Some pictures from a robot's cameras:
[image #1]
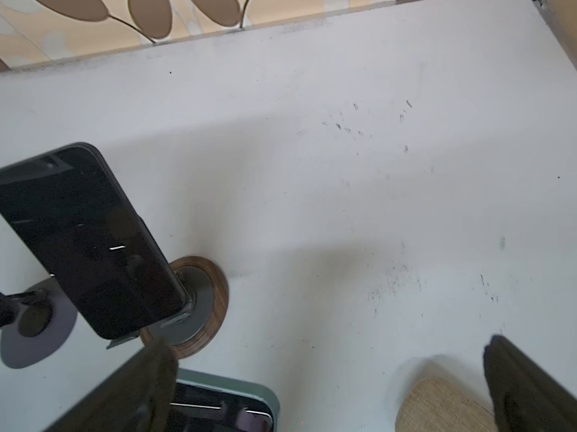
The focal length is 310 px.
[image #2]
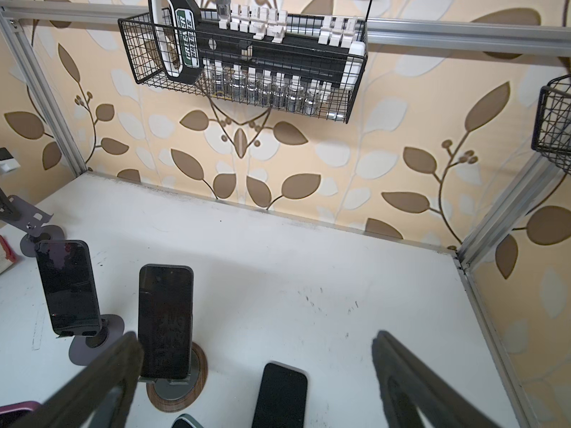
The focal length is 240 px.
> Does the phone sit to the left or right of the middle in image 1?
left
